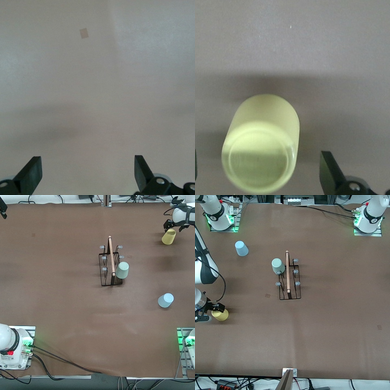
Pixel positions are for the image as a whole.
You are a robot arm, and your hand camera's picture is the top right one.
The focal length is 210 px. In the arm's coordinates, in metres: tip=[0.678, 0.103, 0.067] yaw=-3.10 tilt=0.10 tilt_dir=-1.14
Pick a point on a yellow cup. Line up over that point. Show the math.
Yellow cup: pixel (261, 150)
Spot straight below the gripper: (260, 156)
Gap right in the image ≈ 0.002 m
Gap up in the image ≈ 0.009 m
Image right, in the arm's axes = (cos(yaw), sin(yaw)) = (cos(-3.10), sin(-3.10)) = (-0.999, -0.042)
Image up, in the arm's axes = (-sin(yaw), cos(yaw)) = (0.042, -0.999)
Move = gap right · image right + gap up · image up = 0.002 · (-0.999, -0.042) + 0.009 · (0.042, -0.999) = (-0.002, -0.009) m
Goal = tip + move = (0.678, 0.103) + (-0.002, -0.009) = (0.676, 0.094) m
Length of the move = √((-0.002)² + (-0.009)²) = 0.009 m
Lined up before moving (within 0.02 m)? 0.009 < 0.02, so yes
